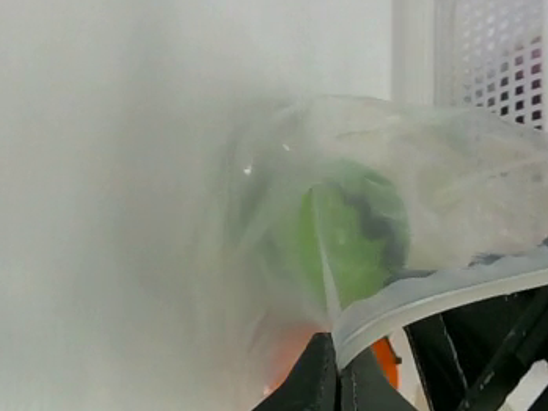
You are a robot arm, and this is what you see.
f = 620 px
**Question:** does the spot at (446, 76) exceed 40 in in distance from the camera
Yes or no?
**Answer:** No.

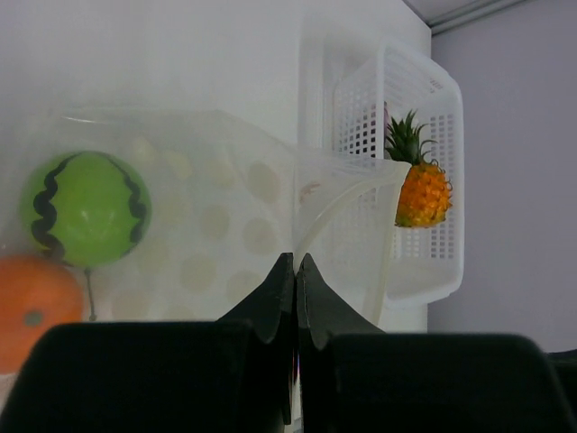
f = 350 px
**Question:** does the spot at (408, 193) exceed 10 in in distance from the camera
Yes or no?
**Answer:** Yes.

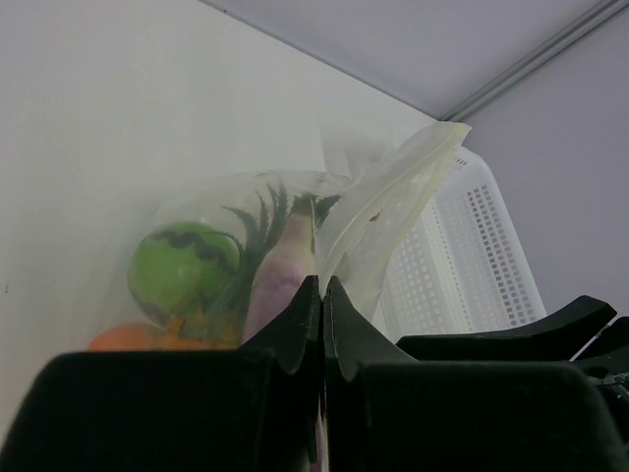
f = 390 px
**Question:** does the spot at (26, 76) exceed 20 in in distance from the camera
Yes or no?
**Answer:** No.

